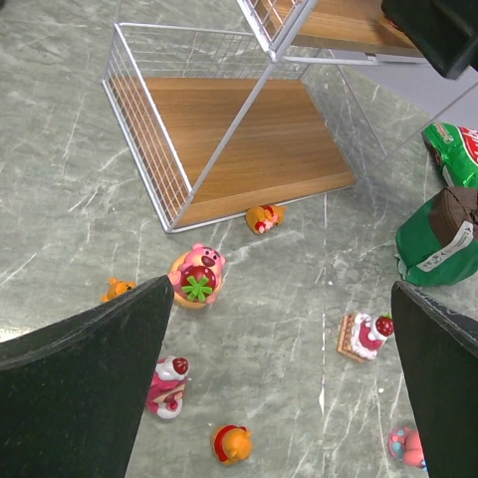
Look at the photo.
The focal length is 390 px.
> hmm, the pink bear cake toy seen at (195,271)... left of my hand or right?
Left, judging by the image.
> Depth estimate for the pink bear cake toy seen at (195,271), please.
13.9 inches or so.
